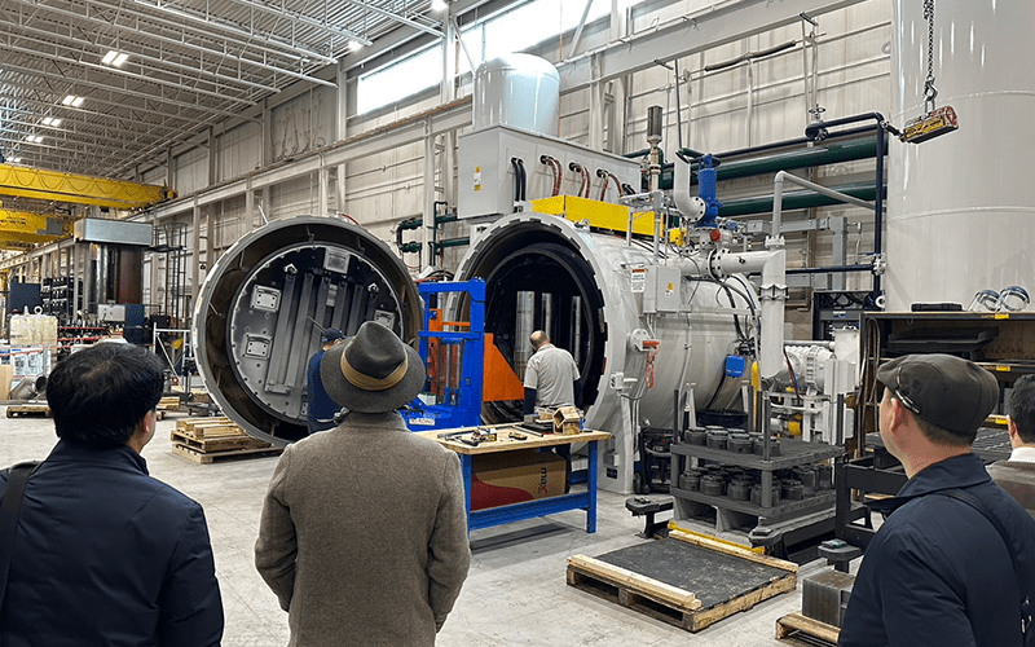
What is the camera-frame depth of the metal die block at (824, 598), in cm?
325.6
